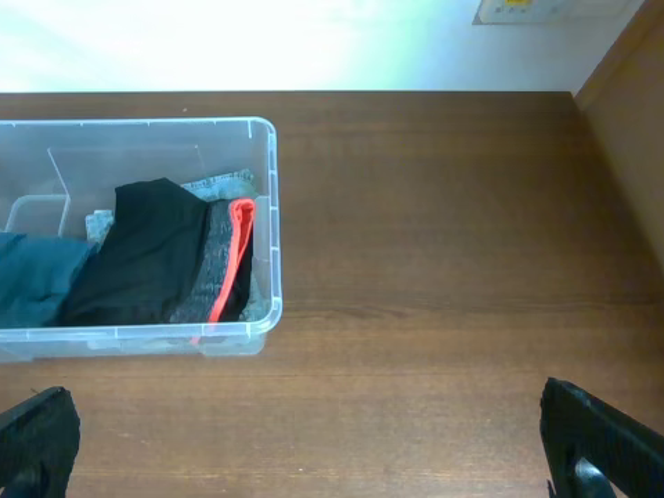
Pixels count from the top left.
Question: What's the depth to the surface at <406, 118> (inches)? A rough figure will do. Just the number.
Answer: 31

Question: From this vantage point, how far off is the surface at <89, 206> (inches)? A rough figure will do. Just the number.
Answer: 24

Question: How far away does the surface at <392, 107> sit from the point where this was shot (inches)? A rough figure will do. Just the number.
Answer: 31

Question: Which sits in front relative to the camera, the surface at <432, 192> or the surface at <419, 418>?
Answer: surface at <419, 418>

Question: Is the surface at <661, 262> less than 10 inches from the camera?
Answer: nope

Question: Can you measure the surface at <392, 107> to the surface at <432, 192> (inches)? A rough figure will do. Just the number.
Answer: 7

Question: Say the depth of the surface at <292, 363>. Give it in inches. A rough figure will do. Just the number.
Answer: 21

